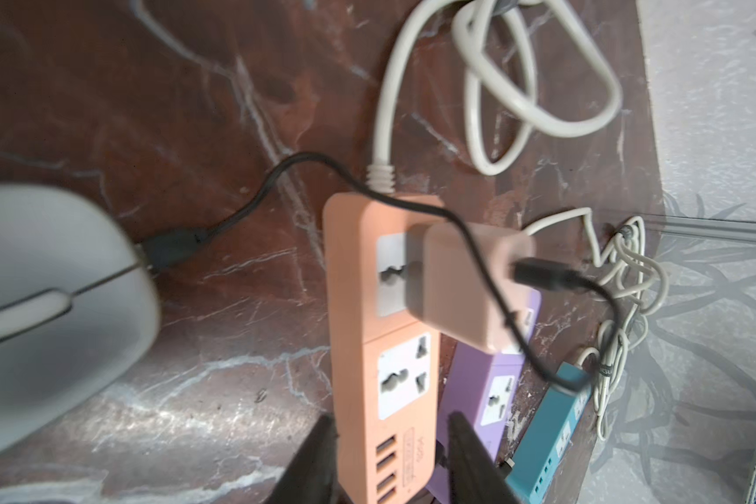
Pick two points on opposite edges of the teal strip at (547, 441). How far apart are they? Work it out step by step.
Actual size ~ 5.5 cm
Endpoints: (526, 431), (566, 451)
Size in pixels = sqrt((566 - 526)**2 + (451 - 431)**2) = 45 px
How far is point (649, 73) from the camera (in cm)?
42.7
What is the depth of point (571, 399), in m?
0.355
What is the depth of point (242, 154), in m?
0.110
